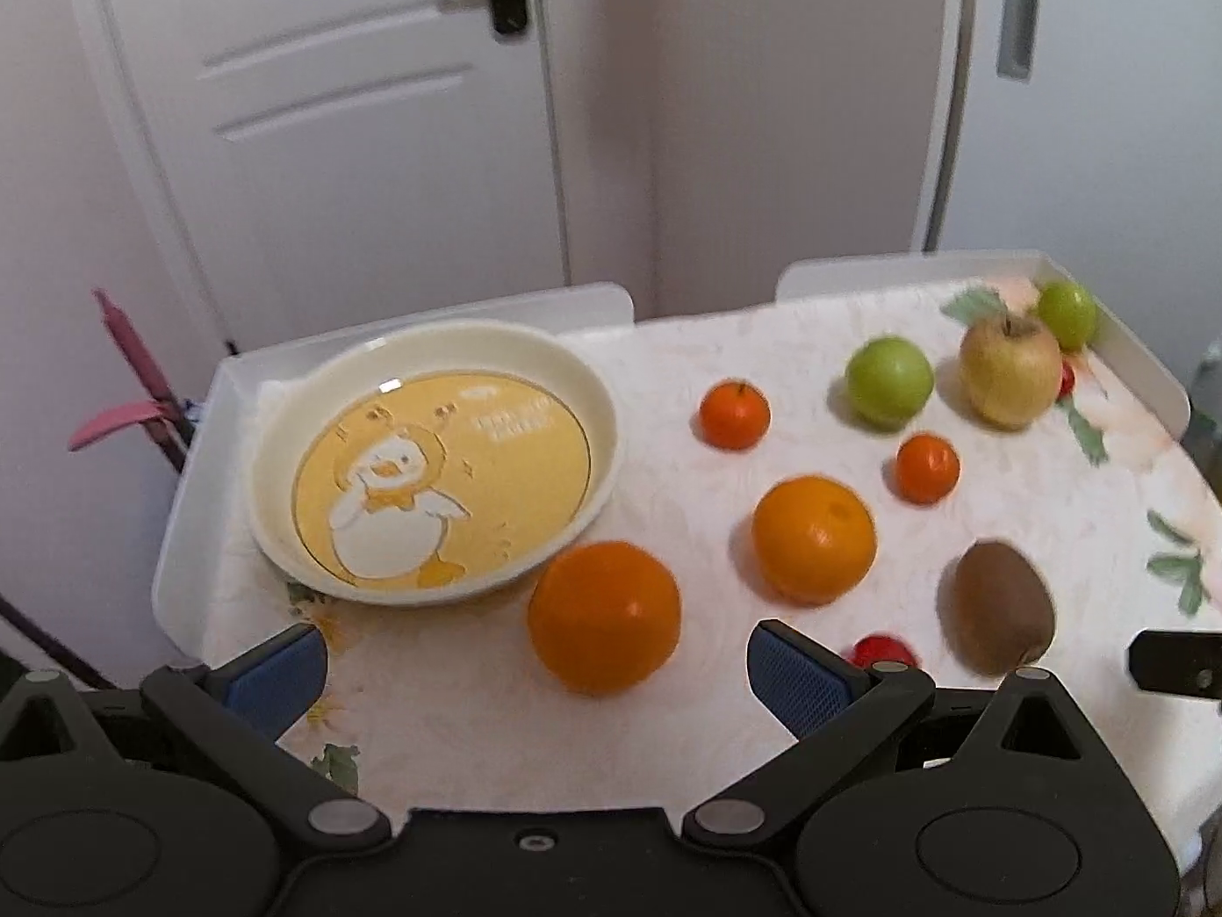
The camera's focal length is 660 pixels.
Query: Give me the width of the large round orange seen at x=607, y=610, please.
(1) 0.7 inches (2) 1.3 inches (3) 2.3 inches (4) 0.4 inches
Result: (3)
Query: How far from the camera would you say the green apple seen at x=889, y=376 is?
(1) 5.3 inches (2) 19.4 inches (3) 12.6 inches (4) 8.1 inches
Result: (3)
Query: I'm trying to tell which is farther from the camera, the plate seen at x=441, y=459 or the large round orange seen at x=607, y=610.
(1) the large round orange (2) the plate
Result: (2)
